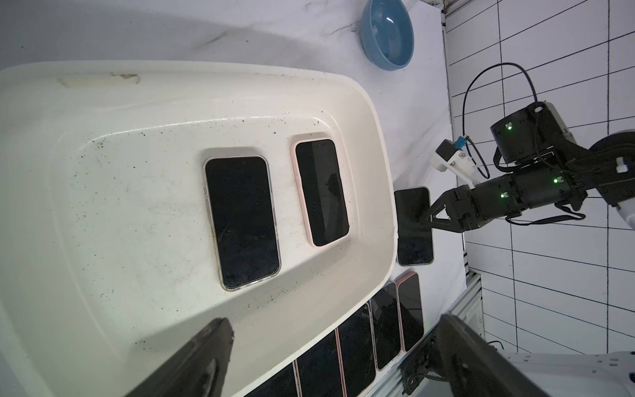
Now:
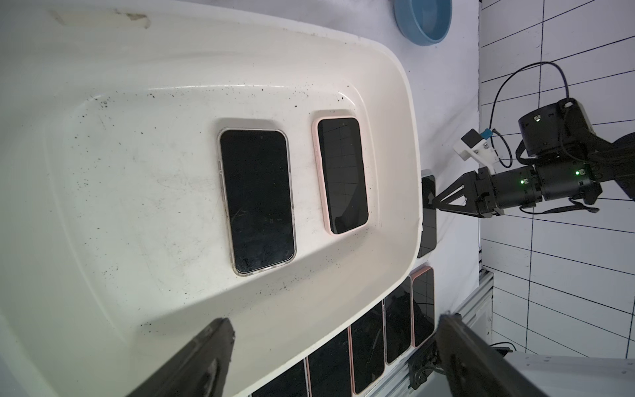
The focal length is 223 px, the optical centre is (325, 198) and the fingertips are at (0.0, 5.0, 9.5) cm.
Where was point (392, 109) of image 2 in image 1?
[362, 129]
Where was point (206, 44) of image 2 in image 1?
[189, 90]
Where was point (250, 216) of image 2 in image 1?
[235, 235]
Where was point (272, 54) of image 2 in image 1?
[248, 92]
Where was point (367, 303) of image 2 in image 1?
[349, 309]
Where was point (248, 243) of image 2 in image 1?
[235, 260]
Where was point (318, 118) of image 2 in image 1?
[296, 142]
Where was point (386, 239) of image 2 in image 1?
[367, 248]
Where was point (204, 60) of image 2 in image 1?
[189, 102]
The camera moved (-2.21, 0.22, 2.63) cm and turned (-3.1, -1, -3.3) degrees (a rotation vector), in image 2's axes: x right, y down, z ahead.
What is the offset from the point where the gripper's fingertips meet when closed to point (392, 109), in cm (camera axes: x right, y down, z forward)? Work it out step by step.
Match in image 1: (362, 129)
Lens distortion: small
Without the rotation = (362, 129) rotated by (3.1, 1, 3.3) degrees = (371, 118)
Parallax in x = 371 - 392 = -21 px
Pixels from centre = 371 - 325 = 46 px
Depth = (focal length * move right - pixels from centre * move ahead) / parallax = (223 * (-2.21) - 46 * 2.63) / (-21) = (-492.83 - 120.98) / (-21) = -613.81 / (-21) = 29.2 cm
Right of the camera ≈ 8.7 cm
Down from the camera ≈ -11.0 cm
Offset = (right, down, depth) - fingertips = (8.7, -11.0, 29.2) - (0.0, 5.0, 9.5) = (8.7, -16.0, 19.7) cm
Between the fingers? no
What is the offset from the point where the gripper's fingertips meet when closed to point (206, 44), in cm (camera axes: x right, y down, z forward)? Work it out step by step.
Match in image 1: (189, 90)
Lens distortion: small
Without the rotation = (189, 90) rotated by (3.1, 1, 3.3) degrees = (197, 68)
Parallax in y = 68 - 44 = 24 px
Pixels from centre = 68 - 198 = -130 px
Depth = (focal length * move down - pixels from centre * move ahead) / parallax = (223 * 0.22 - (-130) * 2.63) / 24 = (49.06 - (-341.9)) / 24 = 390.96 / 24 = 16.3 cm
Right of the camera ≈ -8.8 cm
Down from the camera ≈ -10.6 cm
Offset = (right, down, depth) - fingertips = (-8.8, -10.6, 16.3) - (0.0, 5.0, 9.5) = (-8.8, -15.6, 6.8) cm
Between the fingers? no
